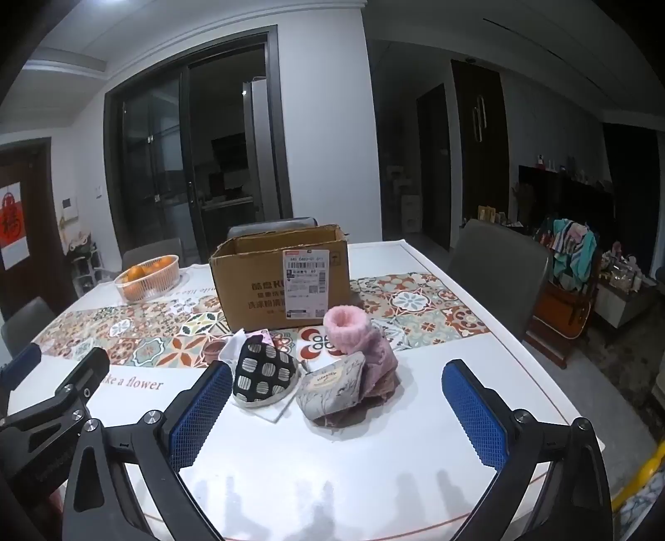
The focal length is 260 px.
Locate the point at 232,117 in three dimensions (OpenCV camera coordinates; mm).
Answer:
(-1479, -2413, 2873)

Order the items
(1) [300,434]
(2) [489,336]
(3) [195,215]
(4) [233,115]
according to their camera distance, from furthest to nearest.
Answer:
1. (4) [233,115]
2. (3) [195,215]
3. (2) [489,336]
4. (1) [300,434]

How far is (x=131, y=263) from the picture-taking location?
85.1cm

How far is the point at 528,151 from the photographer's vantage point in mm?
2069

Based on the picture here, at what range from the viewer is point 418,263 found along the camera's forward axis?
689 millimetres

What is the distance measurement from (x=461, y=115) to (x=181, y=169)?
2604mm

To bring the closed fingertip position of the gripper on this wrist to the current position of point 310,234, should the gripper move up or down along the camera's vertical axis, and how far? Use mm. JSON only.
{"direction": "up", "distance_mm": 145}

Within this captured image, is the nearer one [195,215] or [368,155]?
[368,155]

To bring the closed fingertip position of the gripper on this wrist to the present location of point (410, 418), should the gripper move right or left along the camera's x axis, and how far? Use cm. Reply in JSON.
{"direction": "right", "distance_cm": 8.5}

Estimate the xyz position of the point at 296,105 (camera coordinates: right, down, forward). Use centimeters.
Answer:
(-24.9, -113.4, 130.3)

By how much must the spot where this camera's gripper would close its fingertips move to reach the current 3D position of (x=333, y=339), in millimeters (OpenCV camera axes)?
(-5, 41, 240)

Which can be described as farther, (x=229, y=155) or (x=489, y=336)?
(x=229, y=155)

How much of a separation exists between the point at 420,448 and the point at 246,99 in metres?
2.128

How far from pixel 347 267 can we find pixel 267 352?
0.627 feet

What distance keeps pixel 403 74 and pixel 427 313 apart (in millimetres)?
3690

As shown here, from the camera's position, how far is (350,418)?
272 millimetres

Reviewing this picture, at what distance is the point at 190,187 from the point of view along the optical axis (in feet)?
5.004

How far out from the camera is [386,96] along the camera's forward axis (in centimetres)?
303.7

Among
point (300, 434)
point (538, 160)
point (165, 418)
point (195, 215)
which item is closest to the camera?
point (165, 418)

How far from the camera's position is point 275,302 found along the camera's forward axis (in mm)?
425

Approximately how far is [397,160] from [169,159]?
313.6cm

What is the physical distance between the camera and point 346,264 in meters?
0.412

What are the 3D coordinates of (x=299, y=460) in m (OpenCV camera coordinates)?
(-0.038, 0.183, 0.223)

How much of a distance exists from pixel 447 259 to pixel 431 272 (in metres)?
2.275

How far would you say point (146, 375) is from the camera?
336mm

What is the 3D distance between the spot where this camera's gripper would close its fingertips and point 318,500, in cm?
17.4

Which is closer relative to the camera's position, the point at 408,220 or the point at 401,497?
the point at 401,497
